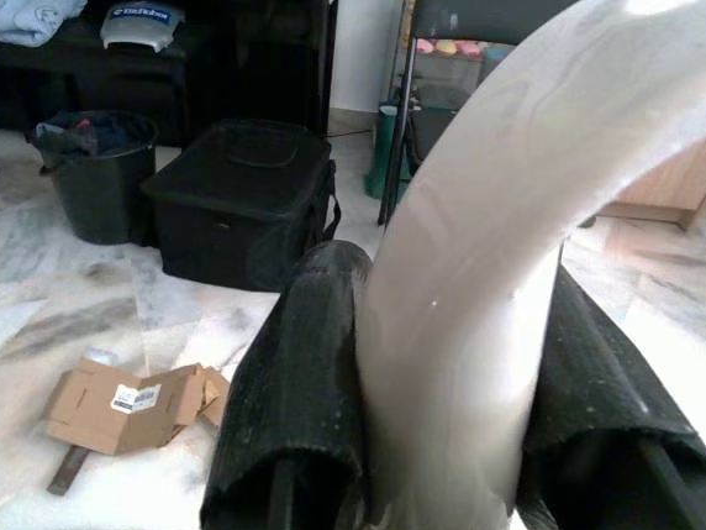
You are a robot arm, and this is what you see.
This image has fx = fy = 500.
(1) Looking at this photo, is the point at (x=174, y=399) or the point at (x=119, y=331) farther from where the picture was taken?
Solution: point at (x=119, y=331)
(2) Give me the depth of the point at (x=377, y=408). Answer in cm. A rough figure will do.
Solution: 6
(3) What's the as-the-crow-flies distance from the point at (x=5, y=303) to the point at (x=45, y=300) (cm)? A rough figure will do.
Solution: 8
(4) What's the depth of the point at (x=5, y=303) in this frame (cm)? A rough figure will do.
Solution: 108
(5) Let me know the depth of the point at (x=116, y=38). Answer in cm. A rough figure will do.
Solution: 115
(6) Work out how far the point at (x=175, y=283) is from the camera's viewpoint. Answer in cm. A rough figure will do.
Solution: 119
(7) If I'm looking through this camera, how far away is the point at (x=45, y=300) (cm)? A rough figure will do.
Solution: 110
